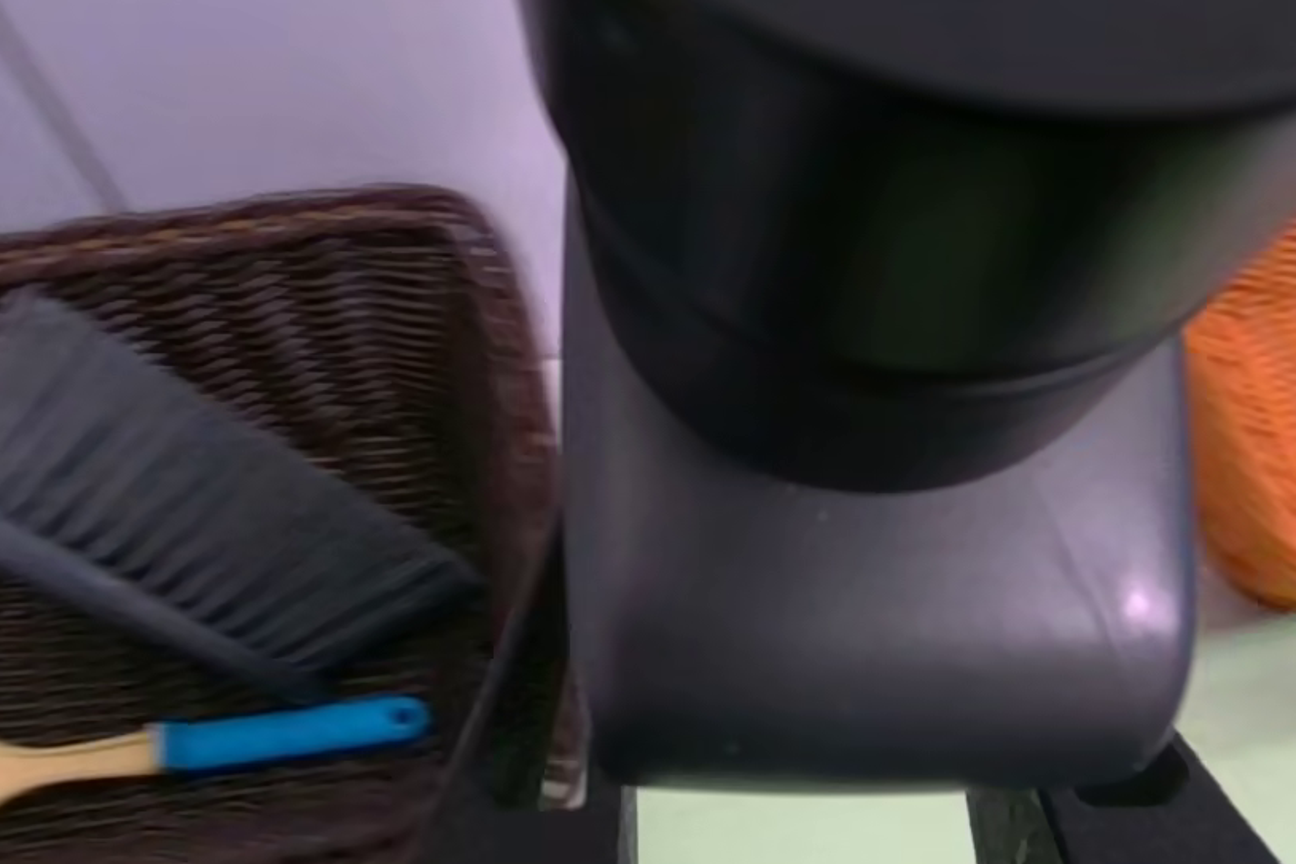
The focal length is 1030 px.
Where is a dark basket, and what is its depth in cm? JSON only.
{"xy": [325, 306], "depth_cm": 32.5}
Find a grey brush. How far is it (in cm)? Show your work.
Pixel: (85, 476)
Endpoints: (47, 592), (125, 346)
Size in pixels = √((125 - 47)² + (592 - 346)²) = 258 px
Physical size ≈ 7.3 cm
Distance = focal length × physical size / size in pixels = 1030 × 7.3 / 258 = 29.1 cm
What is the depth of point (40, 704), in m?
0.33
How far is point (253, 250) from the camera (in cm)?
29.9
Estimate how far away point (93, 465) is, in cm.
28.8
